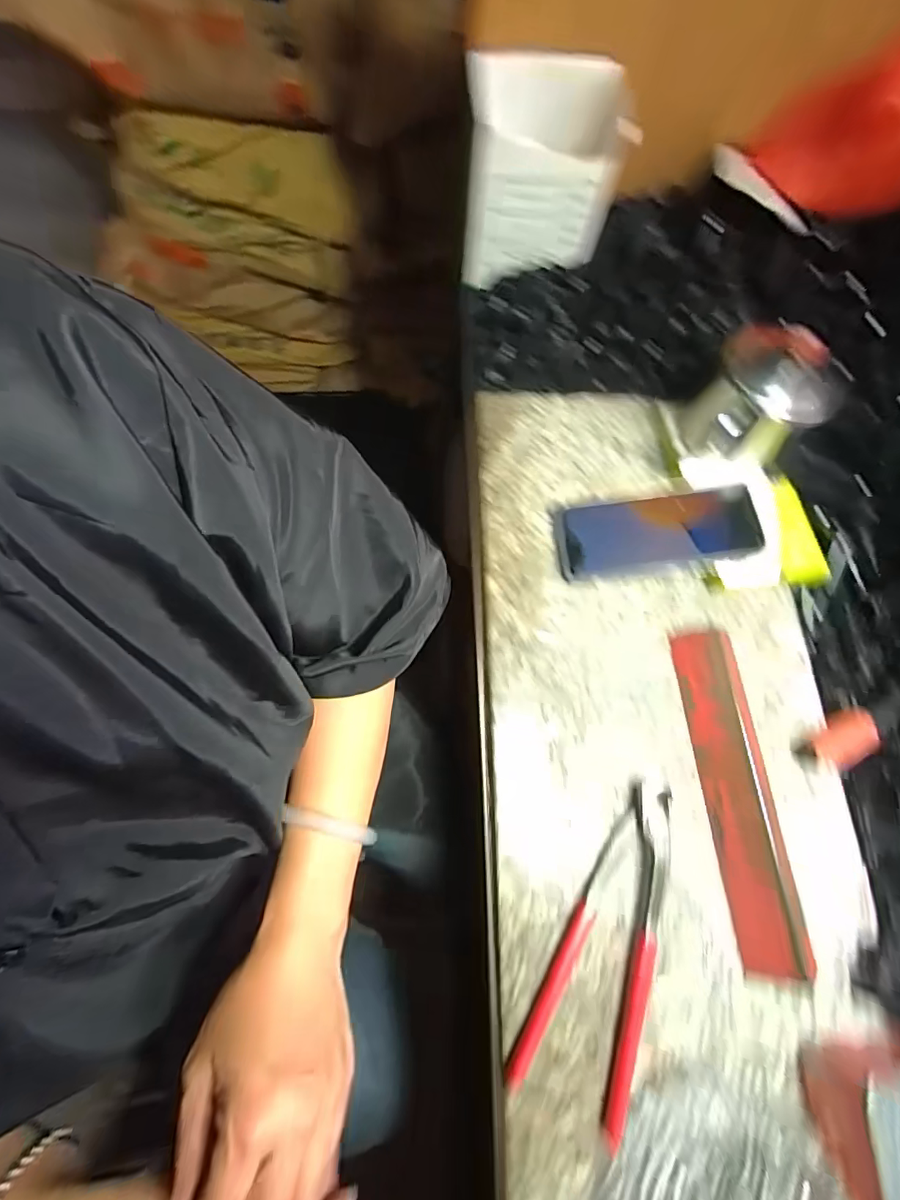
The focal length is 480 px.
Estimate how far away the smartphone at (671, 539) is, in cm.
39.3
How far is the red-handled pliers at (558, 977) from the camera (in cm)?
30.7
